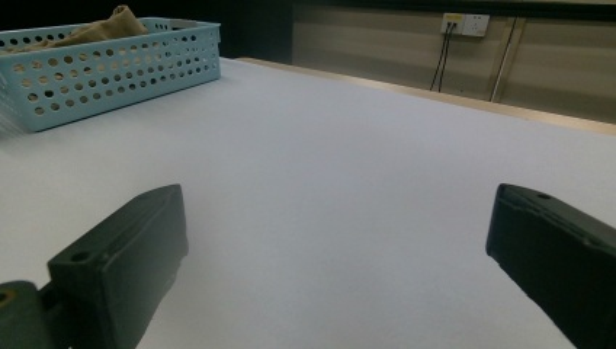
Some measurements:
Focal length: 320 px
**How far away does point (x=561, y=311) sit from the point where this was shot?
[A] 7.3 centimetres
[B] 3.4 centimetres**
A

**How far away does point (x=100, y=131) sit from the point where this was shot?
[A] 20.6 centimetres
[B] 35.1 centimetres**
B

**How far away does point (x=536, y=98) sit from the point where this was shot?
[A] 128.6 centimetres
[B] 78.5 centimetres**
A

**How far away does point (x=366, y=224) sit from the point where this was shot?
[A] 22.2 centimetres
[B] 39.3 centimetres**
A

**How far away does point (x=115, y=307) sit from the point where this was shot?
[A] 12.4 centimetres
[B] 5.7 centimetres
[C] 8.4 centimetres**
B

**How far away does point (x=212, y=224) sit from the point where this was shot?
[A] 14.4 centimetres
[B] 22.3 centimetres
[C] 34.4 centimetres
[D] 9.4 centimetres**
B

